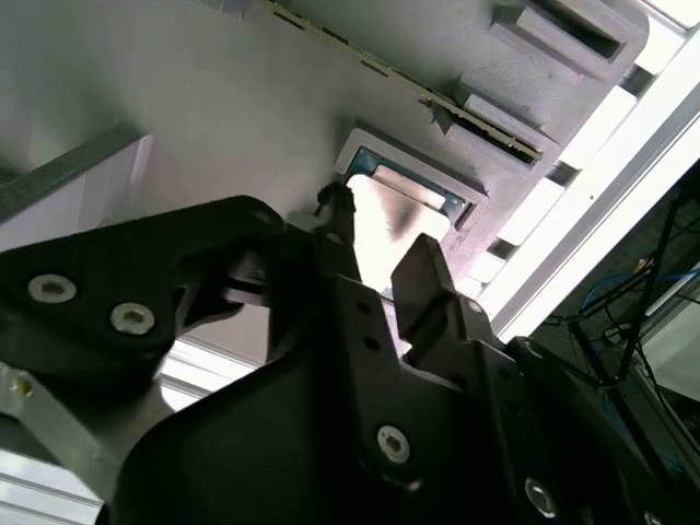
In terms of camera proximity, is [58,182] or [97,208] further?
[97,208]

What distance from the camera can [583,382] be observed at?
93.4 cm

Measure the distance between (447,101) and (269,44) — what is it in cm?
6.5

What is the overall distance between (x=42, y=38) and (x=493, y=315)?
0.218 metres

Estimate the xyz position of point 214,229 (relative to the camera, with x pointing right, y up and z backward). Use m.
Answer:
(-0.031, 0.007, -0.101)

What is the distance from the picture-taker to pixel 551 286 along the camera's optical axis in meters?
0.201

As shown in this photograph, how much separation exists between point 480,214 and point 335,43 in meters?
0.089

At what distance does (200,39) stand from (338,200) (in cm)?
7.6

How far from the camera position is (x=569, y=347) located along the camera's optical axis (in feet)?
3.971

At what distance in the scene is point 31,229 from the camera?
116mm

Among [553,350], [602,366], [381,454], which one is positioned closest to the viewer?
[381,454]

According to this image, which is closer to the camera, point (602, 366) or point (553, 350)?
point (602, 366)

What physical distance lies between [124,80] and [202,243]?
101 millimetres

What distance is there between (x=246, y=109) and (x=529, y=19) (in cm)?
9.8

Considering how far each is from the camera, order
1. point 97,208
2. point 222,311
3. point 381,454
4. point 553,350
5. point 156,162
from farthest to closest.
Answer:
1. point 553,350
2. point 156,162
3. point 97,208
4. point 222,311
5. point 381,454

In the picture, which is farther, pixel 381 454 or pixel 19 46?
pixel 19 46

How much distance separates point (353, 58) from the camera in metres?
0.150

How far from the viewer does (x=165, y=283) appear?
0.264 ft

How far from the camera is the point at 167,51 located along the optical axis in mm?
151

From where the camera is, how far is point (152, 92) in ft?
0.521

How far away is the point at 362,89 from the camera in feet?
0.507

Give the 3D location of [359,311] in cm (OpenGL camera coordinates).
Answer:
(0.2, -1.1, -9.2)

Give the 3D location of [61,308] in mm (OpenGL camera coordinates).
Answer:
(-44, -8, -66)
